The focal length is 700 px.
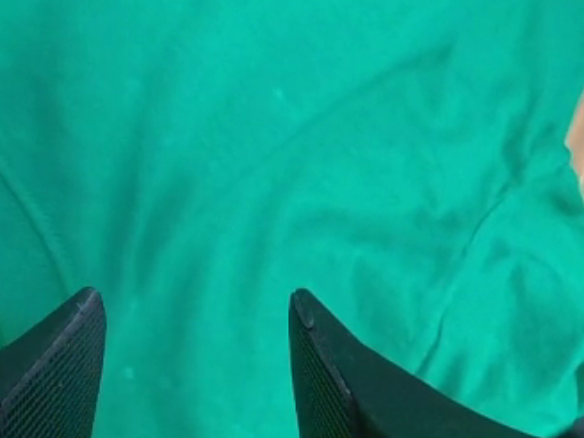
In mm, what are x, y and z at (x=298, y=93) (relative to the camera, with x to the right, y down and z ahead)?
(2, -43, 239)

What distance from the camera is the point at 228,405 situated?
8.88 inches

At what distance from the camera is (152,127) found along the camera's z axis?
0.21 meters

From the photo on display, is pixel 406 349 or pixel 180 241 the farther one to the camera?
pixel 406 349

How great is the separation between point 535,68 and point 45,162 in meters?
0.22

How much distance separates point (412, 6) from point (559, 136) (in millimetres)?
103

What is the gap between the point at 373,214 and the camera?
26.0 cm

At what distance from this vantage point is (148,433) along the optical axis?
20.8cm

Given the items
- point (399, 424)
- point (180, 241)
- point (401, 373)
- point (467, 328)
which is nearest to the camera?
point (399, 424)

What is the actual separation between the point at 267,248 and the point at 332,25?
0.08 metres

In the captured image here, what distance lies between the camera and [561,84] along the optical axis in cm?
32.5

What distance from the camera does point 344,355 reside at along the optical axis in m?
0.11

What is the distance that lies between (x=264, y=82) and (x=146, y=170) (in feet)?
0.17

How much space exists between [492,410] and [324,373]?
209 mm

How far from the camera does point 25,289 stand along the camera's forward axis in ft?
0.60

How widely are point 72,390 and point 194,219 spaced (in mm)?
107

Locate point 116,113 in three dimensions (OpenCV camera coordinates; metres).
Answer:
(-0.051, -0.031, 0.200)

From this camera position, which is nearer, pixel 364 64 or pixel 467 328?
pixel 364 64

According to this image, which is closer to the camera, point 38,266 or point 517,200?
point 38,266

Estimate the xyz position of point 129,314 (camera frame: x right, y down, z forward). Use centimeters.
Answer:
(-4.8, 2.8, 20.3)

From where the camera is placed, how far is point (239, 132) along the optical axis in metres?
0.23

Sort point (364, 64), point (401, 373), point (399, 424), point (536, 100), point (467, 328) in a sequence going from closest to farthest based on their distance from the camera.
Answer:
point (399, 424) < point (401, 373) < point (364, 64) < point (467, 328) < point (536, 100)

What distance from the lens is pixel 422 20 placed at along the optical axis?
274 millimetres
